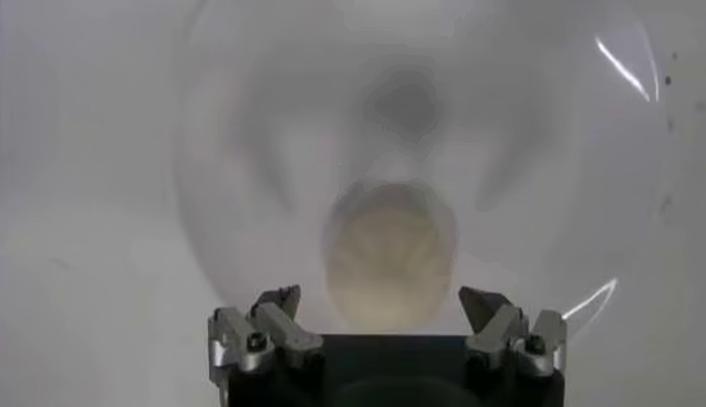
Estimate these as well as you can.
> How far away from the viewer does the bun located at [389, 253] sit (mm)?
Looks like 282mm.
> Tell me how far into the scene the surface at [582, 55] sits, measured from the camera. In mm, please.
Approximately 277mm.
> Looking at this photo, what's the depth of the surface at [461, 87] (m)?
The depth is 0.280m.
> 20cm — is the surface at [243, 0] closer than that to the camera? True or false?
False.
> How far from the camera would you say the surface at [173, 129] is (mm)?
277mm.
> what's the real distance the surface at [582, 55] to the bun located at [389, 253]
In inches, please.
Straight line: 7.3in.
